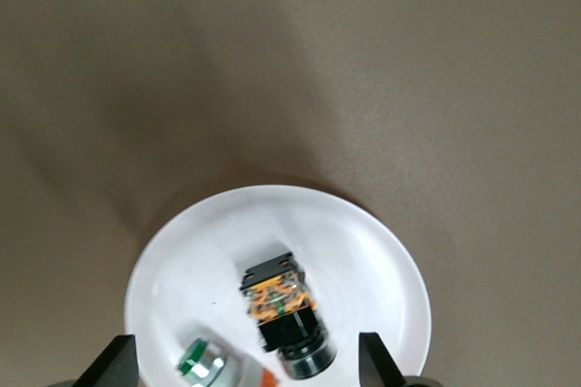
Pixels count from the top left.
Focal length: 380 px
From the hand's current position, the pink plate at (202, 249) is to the left.
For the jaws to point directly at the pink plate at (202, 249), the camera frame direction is up.
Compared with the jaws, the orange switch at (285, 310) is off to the right.
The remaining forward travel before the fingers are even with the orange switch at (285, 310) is 0.043 meters.
